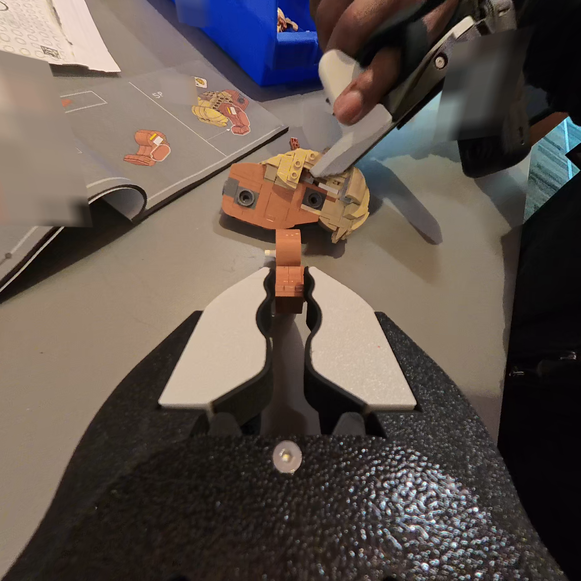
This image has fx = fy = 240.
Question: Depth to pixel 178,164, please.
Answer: 0.199 metres.

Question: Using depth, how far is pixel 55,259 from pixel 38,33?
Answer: 0.229 metres.

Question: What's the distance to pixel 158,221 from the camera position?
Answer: 0.176 metres.

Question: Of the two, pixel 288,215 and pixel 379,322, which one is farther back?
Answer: Pixel 288,215.

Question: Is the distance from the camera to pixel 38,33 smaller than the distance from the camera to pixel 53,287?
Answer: No.

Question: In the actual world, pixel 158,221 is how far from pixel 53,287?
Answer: 0.073 metres.

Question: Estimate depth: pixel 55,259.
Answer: 0.146 metres.

